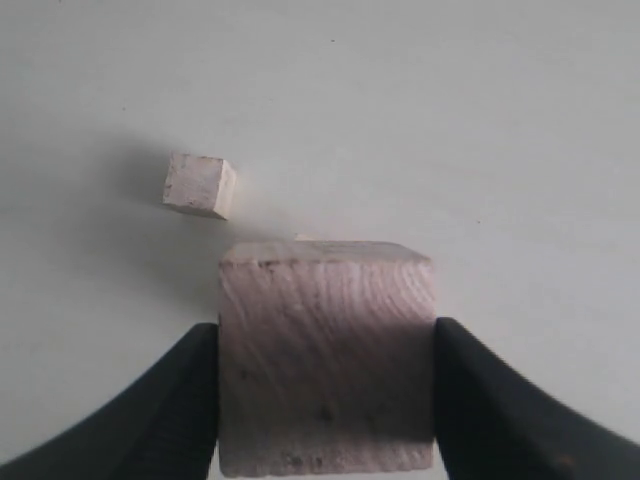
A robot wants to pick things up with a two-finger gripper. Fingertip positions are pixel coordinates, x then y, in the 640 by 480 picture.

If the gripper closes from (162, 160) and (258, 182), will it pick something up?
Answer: Yes

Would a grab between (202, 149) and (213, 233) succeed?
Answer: Yes

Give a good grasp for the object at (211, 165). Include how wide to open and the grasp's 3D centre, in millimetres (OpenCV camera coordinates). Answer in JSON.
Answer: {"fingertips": [[199, 227], [212, 154]], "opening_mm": 59, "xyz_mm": [-86, -24, 381]}

